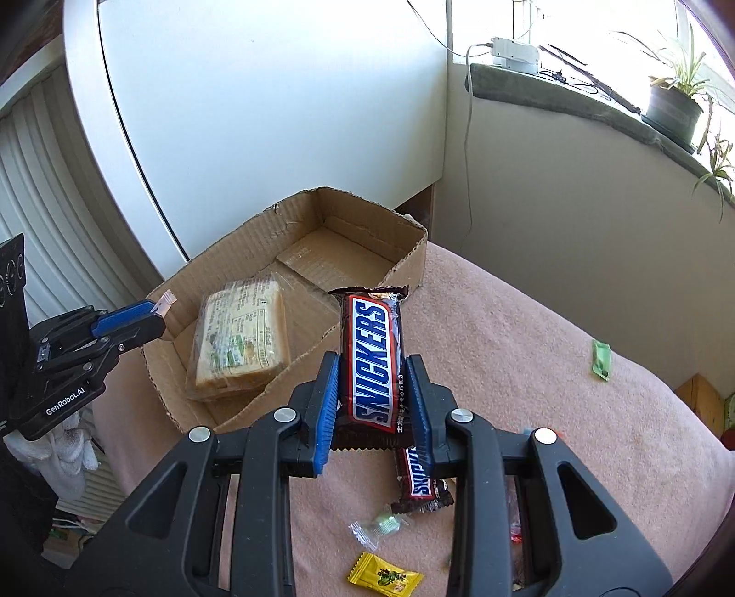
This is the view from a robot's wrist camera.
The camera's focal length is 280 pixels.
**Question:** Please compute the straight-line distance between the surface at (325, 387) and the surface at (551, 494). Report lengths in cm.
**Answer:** Approximately 7.7 cm.

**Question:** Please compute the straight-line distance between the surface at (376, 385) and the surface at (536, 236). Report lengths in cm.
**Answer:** Approximately 62.9 cm.

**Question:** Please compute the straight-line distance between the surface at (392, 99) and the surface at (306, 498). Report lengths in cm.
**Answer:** Approximately 57.1 cm.

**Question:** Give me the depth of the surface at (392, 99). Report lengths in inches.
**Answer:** That's 16.9 in.

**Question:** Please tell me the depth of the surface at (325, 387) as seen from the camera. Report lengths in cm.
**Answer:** Approximately 9.2 cm.

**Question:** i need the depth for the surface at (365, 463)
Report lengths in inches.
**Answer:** 7.0 in.

